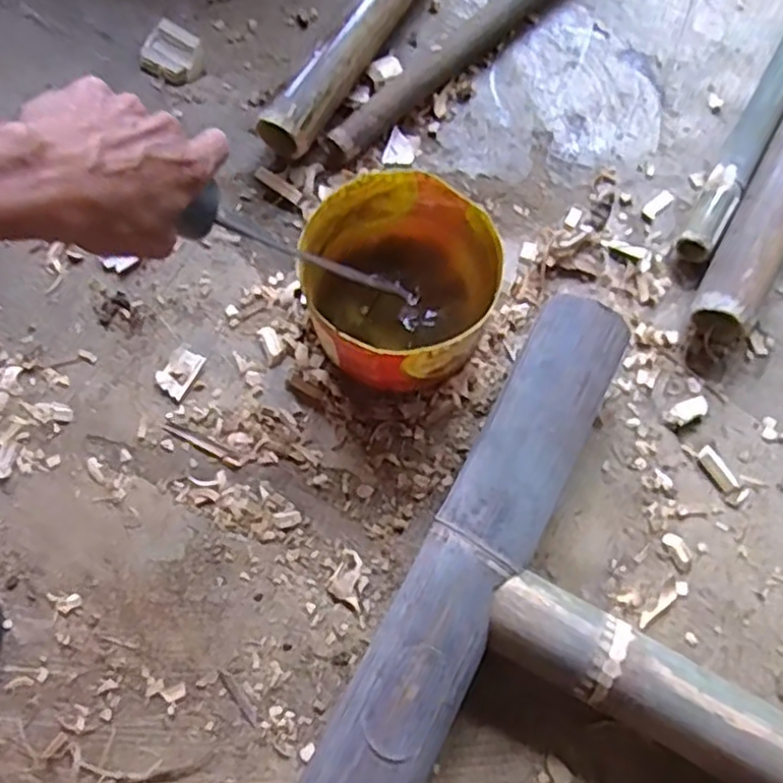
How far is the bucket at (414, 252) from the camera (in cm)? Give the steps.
Edges: (400, 168), (400, 393)
Actual size: about 17.3 cm
Size in pixels = 393 - 168 = 225 px
Focal length: about 720 px
Distance from the camera = focal length * actual size / size in pixels = 720 * 17.3 / 225 = 55.4 cm
